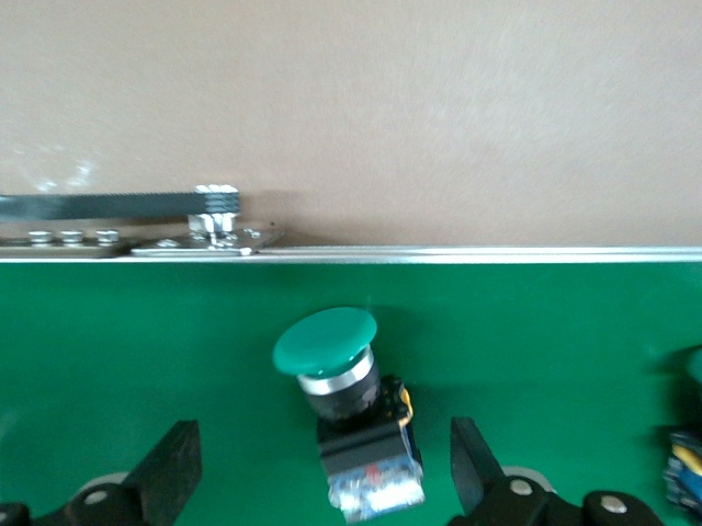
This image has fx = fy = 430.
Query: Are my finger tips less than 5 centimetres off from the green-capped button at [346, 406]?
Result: yes
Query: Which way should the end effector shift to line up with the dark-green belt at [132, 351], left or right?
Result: left
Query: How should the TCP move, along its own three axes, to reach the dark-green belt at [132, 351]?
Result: left 8.3 centimetres; up 2.6 centimetres; forward 1.5 centimetres
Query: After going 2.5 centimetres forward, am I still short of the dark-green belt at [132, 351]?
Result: no
